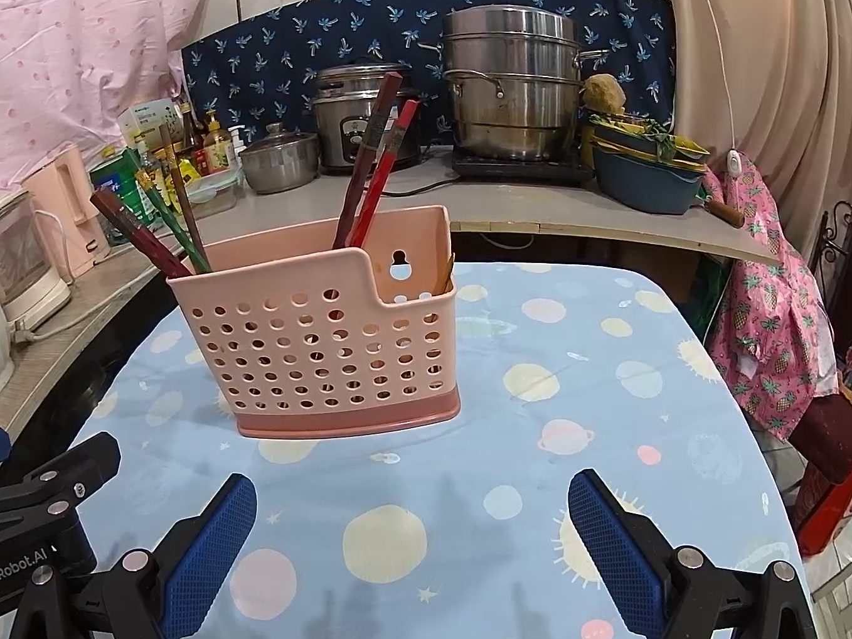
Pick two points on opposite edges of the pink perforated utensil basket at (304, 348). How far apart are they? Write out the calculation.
Real size: about 16.0 cm
Opposite edges: (304, 223), (335, 436)
Size in the image = sqrt((335 - 304)^2 + (436 - 223)^2) = 215 px
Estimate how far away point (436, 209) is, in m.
0.250
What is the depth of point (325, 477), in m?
0.264
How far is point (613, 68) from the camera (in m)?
0.682
